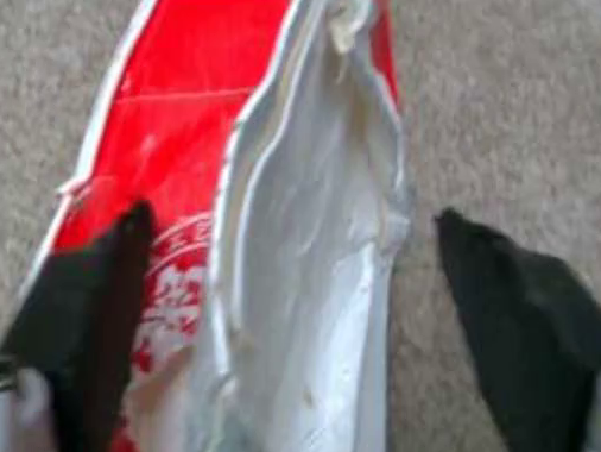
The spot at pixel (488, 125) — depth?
18.8 centimeters
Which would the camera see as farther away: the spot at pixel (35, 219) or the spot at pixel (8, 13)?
the spot at pixel (8, 13)
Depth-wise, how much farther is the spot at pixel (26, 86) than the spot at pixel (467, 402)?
2.8 centimeters
